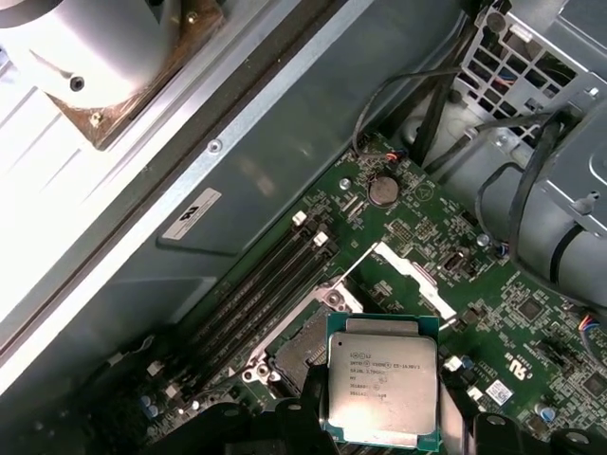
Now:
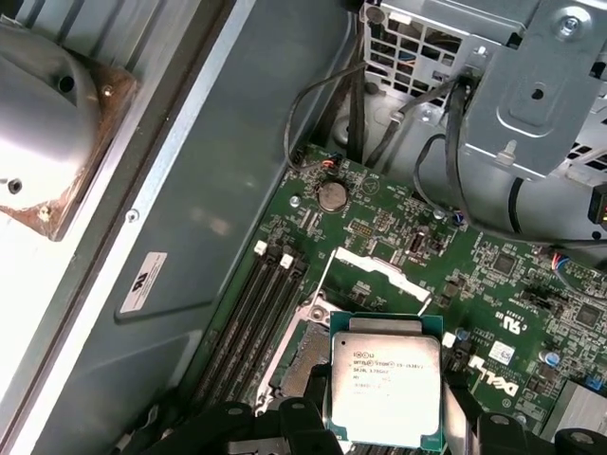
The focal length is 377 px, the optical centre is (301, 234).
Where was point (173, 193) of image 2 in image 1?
[251, 137]
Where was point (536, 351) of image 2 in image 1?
[533, 401]
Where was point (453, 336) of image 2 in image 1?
[459, 362]
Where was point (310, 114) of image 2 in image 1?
[388, 103]
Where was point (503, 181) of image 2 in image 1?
[554, 229]
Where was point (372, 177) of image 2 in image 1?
[428, 184]
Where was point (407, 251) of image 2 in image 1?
[439, 267]
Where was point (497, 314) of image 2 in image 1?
[507, 354]
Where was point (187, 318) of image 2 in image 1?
[210, 263]
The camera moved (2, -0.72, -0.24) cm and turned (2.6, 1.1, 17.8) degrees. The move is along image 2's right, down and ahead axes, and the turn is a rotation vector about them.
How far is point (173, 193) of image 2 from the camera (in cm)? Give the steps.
Same point in image 1: (251, 137)
Lens distortion: small
Corrected for the turn = (251, 137) rotated by (-2.6, -1.1, -17.8) degrees = (220, 175)
Disparity in x = 220 - 173 = 47 px
Pixels from centre = 220 - 301 = -81 px
Depth = (focal length * move right - pixels from centre * move ahead) / disparity = (377 * 2 - (-81) * (-0.24)) / 47 = (754 - 19.44) / 47 = 734.56 / 47 = 15.6 cm
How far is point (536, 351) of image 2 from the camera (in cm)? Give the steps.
Same point in image 1: (533, 401)
Lens distortion: small
Corrected for the turn = (533, 401) rotated by (-2.6, -1.1, -17.8) degrees = (569, 340)
Disparity in x = 569 - 536 = 33 px
Pixels from centre = 569 - 301 = 268 px
Depth = (focal length * move right - pixels from centre * move ahead) / disparity = (377 * 2 - 268 * (-0.24)) / 33 = (754 - (-64.32)) / 33 = 818.32 / 33 = 24.8 cm
